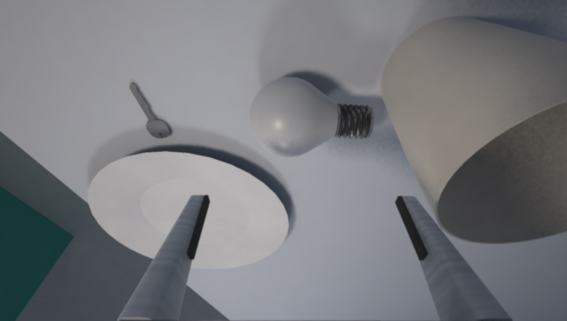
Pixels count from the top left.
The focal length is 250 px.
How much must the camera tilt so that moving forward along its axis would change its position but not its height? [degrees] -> 49°
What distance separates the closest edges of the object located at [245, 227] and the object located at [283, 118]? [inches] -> 2.0 inches
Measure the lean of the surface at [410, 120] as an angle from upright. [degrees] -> 3°
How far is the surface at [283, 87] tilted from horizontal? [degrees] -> 77°
